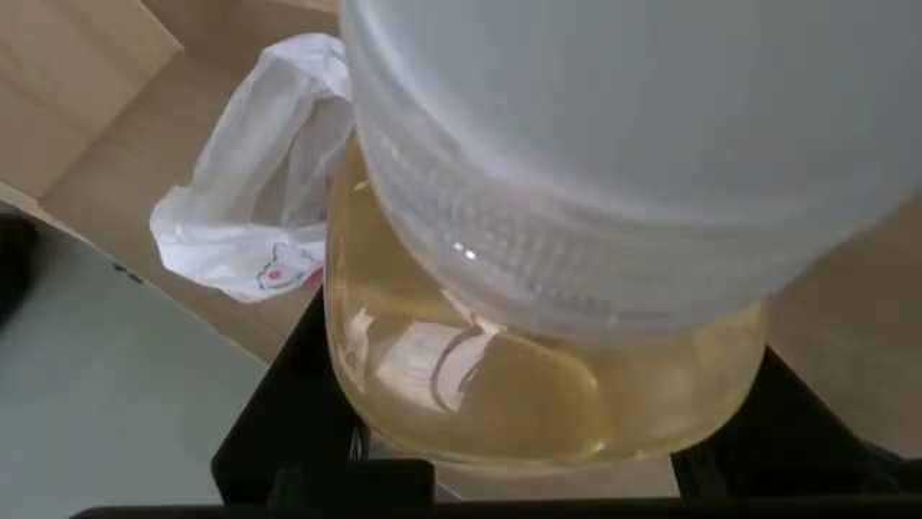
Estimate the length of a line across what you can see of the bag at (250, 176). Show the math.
Physical size ≈ 29.6 cm
Edges: (226, 291), (280, 42)
Size in the image = √((280 - 226)² + (291 - 42)²) = 255 px
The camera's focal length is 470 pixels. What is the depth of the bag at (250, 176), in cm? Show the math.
Depth = focal length × physical size / size in the image = 470 × 29.6 / 255 = 54.6 cm
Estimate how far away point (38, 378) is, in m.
1.470
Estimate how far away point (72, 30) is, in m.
0.655
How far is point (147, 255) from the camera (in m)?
0.591
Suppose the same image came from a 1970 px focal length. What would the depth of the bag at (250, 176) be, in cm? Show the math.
Depth = focal length × physical size / size in the image = 1970 × 29.6 / 255 = 228.7 cm
